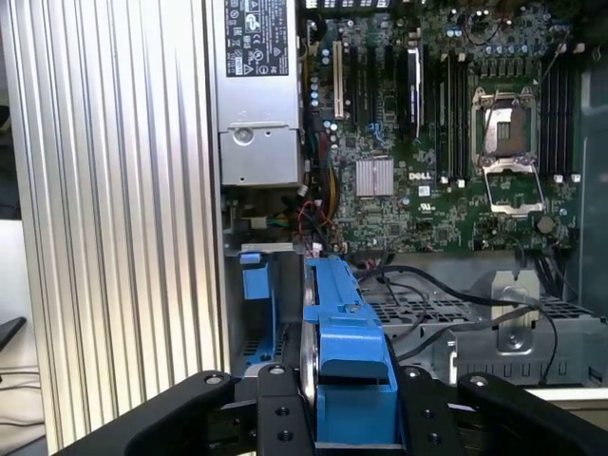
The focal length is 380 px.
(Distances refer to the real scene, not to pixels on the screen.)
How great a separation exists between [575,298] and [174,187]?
52.7cm

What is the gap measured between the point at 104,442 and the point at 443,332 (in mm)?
348

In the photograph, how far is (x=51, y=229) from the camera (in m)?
0.499

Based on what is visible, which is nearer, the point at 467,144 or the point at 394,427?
the point at 394,427

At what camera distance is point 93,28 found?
1.526ft

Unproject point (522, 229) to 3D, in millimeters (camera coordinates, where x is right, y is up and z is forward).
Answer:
(272, 5, 462)

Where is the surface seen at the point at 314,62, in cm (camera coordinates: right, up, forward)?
(1.4, 20.3, 44.4)

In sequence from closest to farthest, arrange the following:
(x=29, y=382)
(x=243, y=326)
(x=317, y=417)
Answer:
(x=317, y=417), (x=243, y=326), (x=29, y=382)

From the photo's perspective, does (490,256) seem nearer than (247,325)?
No

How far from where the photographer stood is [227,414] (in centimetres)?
10.0

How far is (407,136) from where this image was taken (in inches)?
17.67

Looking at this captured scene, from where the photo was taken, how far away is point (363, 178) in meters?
0.451

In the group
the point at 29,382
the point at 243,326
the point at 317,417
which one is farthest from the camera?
the point at 29,382

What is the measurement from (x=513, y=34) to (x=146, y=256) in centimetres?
52.8

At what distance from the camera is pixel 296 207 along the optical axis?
1.318 ft

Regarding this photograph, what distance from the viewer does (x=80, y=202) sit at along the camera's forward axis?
494mm

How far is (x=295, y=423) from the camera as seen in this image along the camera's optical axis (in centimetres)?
8.4

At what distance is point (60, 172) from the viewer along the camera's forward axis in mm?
490

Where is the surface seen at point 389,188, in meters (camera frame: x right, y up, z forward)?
(0.104, 0.054, 0.450)

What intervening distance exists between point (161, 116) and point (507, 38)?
0.430 meters

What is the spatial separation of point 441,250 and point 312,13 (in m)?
0.306

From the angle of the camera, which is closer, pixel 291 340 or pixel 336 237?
pixel 291 340

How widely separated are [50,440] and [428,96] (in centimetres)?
67.6
